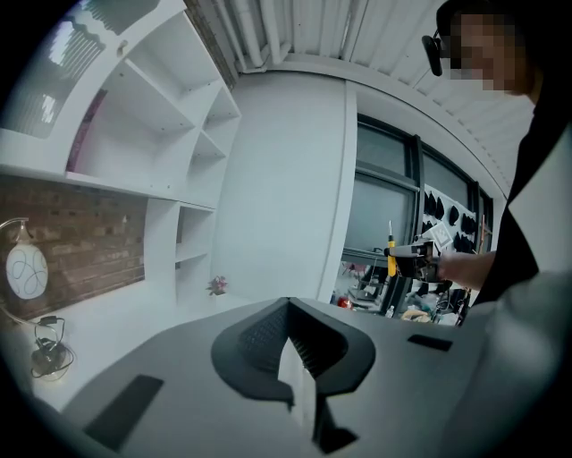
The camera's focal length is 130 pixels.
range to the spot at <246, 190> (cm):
92.0
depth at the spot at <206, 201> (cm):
73.8
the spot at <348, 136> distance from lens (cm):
87.6
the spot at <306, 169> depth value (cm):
89.9
